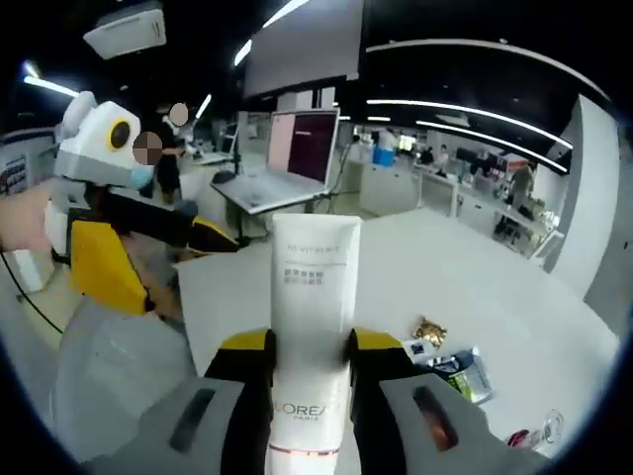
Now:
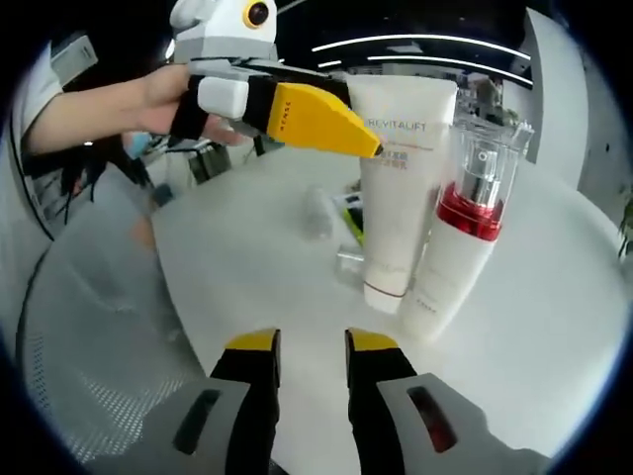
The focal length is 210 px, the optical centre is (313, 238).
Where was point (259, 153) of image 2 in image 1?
hidden
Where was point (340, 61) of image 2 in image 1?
[389, 119]
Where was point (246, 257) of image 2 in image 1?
hidden
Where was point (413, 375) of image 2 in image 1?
on the gripper
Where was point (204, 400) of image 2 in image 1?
on the gripper
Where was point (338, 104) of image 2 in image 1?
moved
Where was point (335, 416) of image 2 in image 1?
out of view
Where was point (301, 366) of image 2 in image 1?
out of view
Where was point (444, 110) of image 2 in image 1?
moved
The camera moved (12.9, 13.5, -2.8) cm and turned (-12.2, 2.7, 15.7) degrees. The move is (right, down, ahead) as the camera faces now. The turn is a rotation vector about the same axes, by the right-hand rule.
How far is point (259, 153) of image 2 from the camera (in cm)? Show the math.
In image 1: hidden, so can't triangulate
Depth by eye ≈ 83.2 cm
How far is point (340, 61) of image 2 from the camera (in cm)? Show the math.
In image 1: (389, 119)
Lens distortion: too large to triangulate
Depth by eye ≈ 376.0 cm
